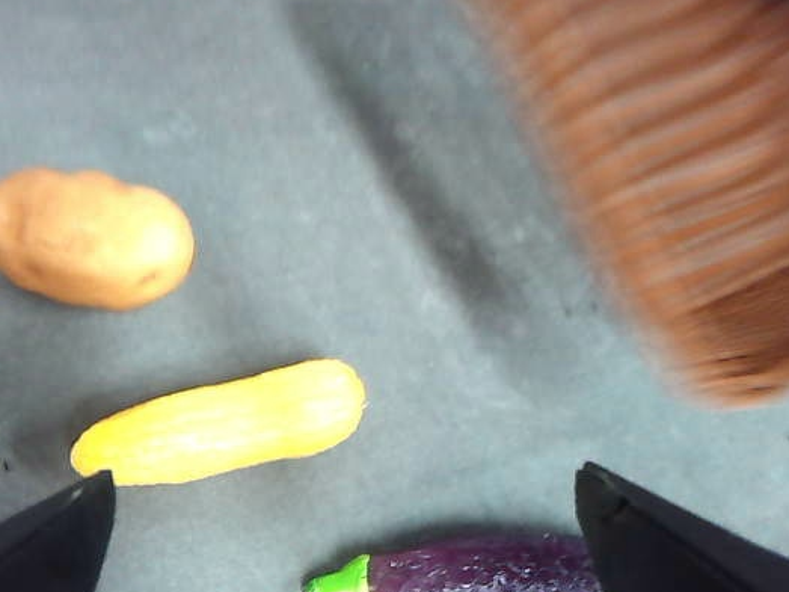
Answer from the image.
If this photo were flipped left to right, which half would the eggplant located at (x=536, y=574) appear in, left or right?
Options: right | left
left
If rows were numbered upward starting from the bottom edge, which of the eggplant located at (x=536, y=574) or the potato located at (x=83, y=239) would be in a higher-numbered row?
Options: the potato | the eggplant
the potato
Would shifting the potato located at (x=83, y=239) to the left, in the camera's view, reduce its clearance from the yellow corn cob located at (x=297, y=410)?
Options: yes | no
no
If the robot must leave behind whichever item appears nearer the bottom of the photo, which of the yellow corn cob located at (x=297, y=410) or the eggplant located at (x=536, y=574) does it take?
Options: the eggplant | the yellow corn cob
the yellow corn cob
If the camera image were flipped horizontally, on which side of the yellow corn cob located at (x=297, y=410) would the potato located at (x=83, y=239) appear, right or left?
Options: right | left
right
